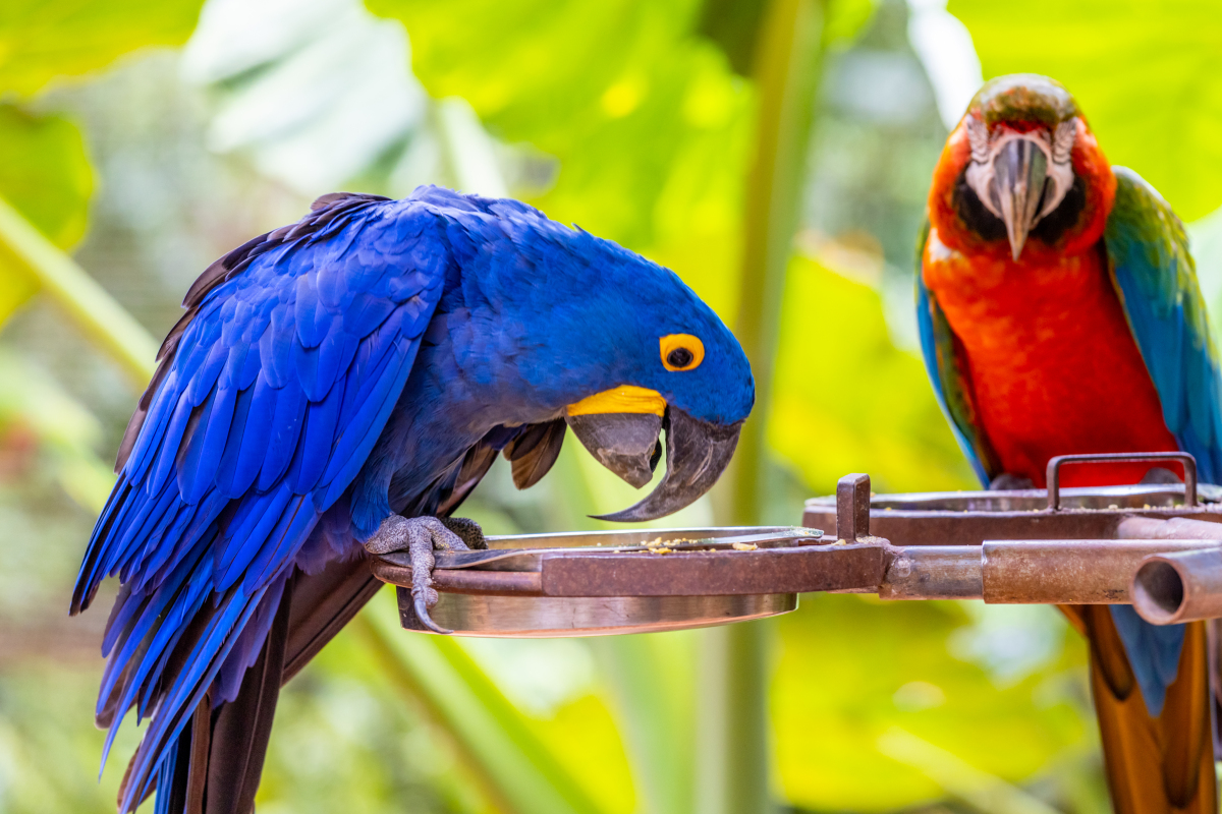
1. Determine the additional camera distance of the spot at pixel x=709, y=408 over the metal feeding tray at x=622, y=579. (Unit: cm) Leave out the unit.
25.0
2. I want to know how far the metal feeding tray at x=622, y=579 is from the spot at pixel x=709, y=408. (Unit: cm) Leave out the unit.
27.1
3. Need depth of the spot at pixel x=398, y=462 from the camera. (Unit: cm) Leave out the unit.
110.4
4. What distance is the spot at pixel x=426, y=403 from the camera at? (Unit: cm) Leave out the unit.
110.1
5. Checking: how far is the spot at pixel x=184, y=596 from my camera right now? (Unit: cm) Leave out the unit.
105.0
